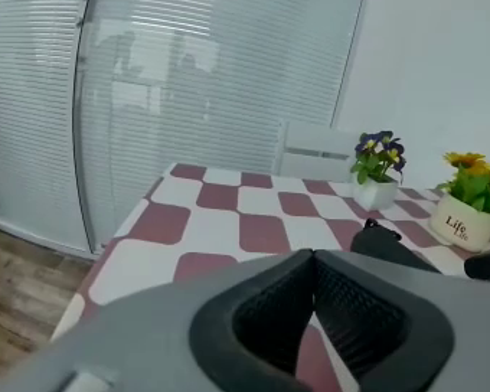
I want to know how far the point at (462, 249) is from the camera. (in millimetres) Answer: 260mm
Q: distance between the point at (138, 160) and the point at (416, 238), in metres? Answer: 0.955m
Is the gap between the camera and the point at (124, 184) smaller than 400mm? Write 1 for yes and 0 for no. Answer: 0
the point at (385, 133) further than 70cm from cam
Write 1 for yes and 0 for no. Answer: 0
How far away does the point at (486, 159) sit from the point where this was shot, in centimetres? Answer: 36.2cm
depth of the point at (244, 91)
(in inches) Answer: 30.3in
